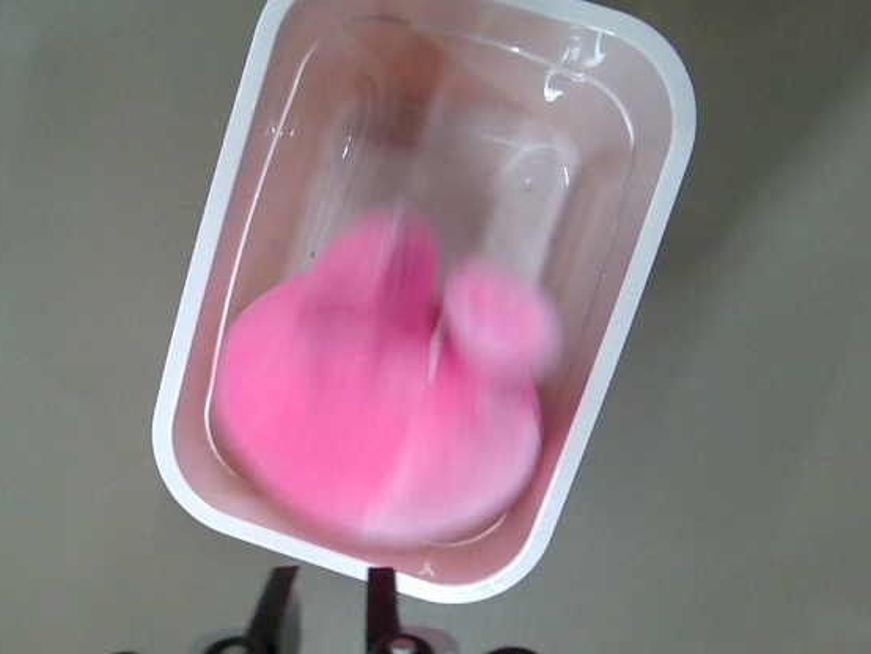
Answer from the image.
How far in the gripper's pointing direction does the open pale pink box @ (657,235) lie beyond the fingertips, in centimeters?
16.2 cm.

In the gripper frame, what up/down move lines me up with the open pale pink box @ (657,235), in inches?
Up 4.6 in.

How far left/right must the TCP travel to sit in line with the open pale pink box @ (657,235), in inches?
Right 6.3 in.

